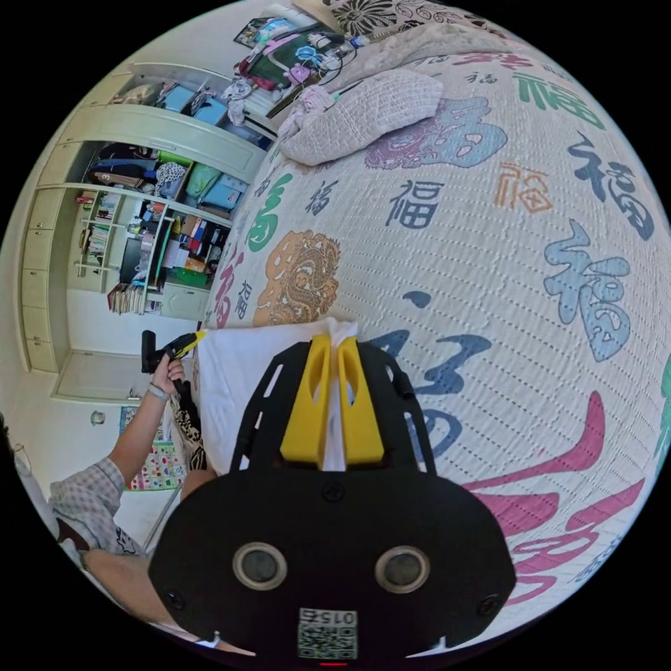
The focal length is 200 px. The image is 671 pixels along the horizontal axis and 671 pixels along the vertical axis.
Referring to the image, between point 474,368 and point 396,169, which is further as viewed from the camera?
point 396,169

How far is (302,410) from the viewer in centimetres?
7.3

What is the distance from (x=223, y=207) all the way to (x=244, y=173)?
0.409 m

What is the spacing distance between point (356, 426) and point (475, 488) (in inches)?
3.95

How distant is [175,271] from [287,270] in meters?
2.148

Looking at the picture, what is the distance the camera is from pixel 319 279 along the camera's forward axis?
0.649ft

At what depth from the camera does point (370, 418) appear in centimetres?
7.0

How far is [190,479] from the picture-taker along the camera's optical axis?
405 mm

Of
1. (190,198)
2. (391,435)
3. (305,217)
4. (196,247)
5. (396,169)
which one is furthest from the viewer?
(196,247)

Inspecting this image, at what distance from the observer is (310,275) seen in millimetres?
209

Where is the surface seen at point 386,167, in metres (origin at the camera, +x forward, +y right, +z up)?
(0.154, 0.055, 0.179)

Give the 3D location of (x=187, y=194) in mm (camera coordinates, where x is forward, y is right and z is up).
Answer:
(1265, -1407, 1397)

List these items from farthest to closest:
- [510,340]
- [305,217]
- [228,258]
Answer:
[228,258] > [305,217] > [510,340]

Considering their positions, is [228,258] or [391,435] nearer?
[391,435]

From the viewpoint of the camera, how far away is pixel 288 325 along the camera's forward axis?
212mm

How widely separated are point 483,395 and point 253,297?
32.2 cm

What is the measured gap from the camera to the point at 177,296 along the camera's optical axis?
154.1 centimetres

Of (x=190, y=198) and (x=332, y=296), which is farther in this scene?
(x=190, y=198)

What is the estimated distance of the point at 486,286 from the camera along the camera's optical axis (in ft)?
0.316

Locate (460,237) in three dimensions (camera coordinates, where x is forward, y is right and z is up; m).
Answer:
(0.108, 0.087, 0.070)

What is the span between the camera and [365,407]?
0.073 meters

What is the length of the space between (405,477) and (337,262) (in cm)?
17.9

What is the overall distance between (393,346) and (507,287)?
85 millimetres
